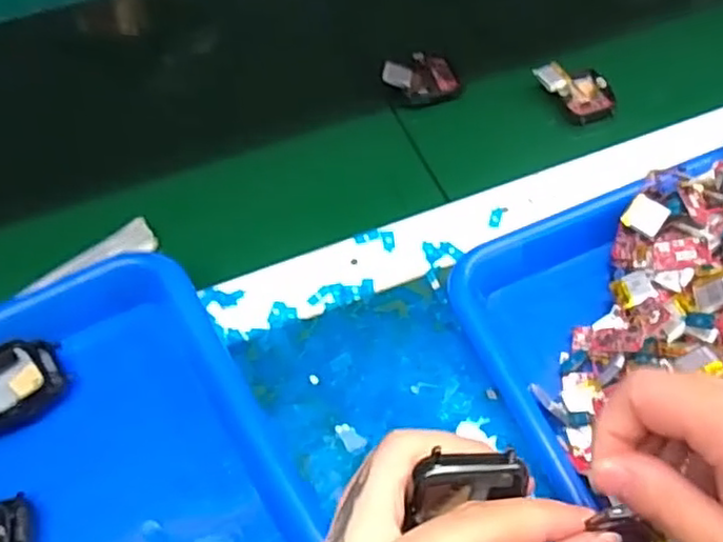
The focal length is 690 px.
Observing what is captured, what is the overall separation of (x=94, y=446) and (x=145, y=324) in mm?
66

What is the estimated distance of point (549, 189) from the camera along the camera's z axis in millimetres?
427

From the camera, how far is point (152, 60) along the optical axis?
3.711 feet

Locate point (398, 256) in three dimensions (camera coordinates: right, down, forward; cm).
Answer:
(2.5, -0.8, 41.7)

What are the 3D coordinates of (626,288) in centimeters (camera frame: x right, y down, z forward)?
(14.4, 1.0, 35.6)

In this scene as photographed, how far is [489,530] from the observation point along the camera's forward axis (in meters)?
0.196

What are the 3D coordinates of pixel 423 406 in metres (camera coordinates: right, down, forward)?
(0.034, 0.072, 0.359)

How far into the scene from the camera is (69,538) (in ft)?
1.148

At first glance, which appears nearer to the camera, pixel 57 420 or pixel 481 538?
pixel 481 538

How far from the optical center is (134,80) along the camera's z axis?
1192mm

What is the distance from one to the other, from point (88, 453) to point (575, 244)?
279 mm

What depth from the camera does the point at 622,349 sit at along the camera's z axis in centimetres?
33.3

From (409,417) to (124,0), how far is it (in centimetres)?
83.4

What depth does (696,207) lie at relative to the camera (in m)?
0.357

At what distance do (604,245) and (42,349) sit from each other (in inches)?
12.06

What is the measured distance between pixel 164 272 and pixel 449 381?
0.531ft

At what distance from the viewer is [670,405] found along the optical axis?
21.2 cm

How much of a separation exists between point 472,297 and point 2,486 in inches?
9.77

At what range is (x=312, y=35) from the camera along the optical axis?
3.621 feet
